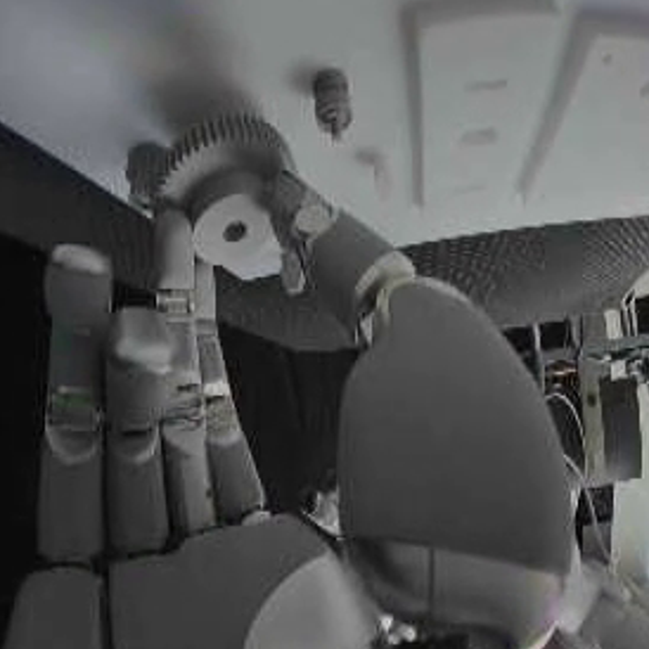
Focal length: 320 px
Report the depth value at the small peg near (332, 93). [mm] Its depth is about 104 millimetres.
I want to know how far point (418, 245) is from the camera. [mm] Depth: 253 millimetres.
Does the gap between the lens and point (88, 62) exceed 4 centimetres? Yes
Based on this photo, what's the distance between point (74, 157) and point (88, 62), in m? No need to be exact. About 0.05 metres apart.
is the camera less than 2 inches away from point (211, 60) No
